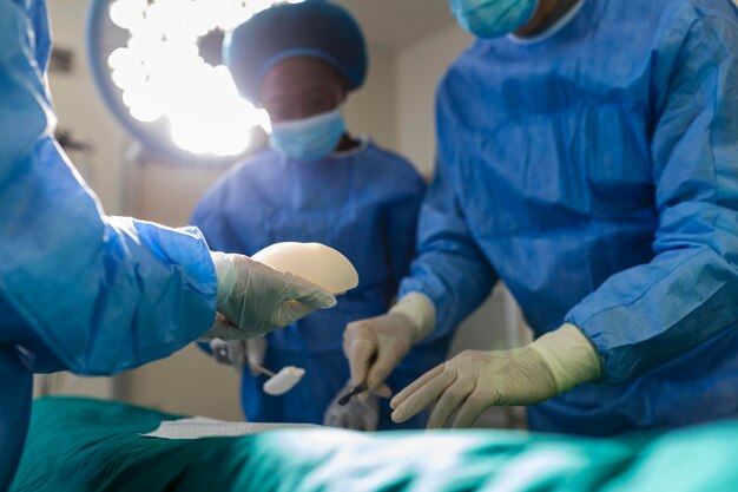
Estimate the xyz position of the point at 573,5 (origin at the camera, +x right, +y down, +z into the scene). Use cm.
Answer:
(36, -42, 119)

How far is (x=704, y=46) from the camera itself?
102 cm

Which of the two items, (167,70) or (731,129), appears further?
(167,70)

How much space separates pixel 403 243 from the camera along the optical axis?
1.59 m

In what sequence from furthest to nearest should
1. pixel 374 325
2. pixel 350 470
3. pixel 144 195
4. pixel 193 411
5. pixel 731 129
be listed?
pixel 144 195
pixel 193 411
pixel 374 325
pixel 731 129
pixel 350 470

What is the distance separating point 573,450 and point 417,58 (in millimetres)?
3025

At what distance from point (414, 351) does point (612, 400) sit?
16.5 inches

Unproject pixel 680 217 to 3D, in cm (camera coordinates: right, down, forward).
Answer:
(45, -4, 98)

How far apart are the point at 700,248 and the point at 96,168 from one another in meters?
2.44

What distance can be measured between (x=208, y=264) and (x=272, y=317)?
0.15 meters

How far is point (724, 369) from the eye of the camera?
106cm

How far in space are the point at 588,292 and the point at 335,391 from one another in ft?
1.89

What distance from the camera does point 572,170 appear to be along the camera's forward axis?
3.82 feet

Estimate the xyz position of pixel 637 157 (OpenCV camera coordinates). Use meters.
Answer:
(0.44, -0.14, 1.11)

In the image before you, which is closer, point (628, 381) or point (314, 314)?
point (628, 381)

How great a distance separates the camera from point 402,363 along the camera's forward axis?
54.9 inches

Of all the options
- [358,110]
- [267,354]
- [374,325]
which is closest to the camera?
[374,325]

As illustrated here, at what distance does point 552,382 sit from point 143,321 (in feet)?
1.82

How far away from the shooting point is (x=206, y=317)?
2.33ft

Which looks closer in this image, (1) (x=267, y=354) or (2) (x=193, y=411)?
(1) (x=267, y=354)

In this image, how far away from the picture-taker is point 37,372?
2.39 ft

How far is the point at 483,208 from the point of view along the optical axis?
51.8 inches

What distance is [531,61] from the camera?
1.23m
